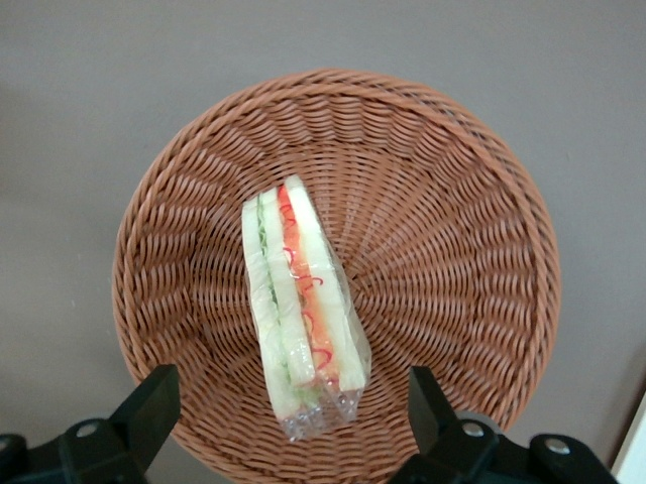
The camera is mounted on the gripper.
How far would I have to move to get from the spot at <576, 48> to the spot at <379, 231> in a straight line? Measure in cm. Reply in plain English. As the crow flies, the spot at <576, 48> to the spot at <379, 231> is 19.7 centimeters.
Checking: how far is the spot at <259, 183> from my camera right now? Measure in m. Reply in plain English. Looking through the camera, the spot at <259, 183> is about 0.291 meters away.
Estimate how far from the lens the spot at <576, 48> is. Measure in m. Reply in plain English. The camera is separated from the spot at <576, 48> by 0.286 meters.
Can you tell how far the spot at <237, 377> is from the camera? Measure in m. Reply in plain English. The distance from the camera to the spot at <237, 377> is 0.309 meters.
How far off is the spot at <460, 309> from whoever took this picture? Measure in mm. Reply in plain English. Along the camera's viewing axis, the spot at <460, 309> is 298 millimeters out.
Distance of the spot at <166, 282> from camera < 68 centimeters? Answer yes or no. Yes
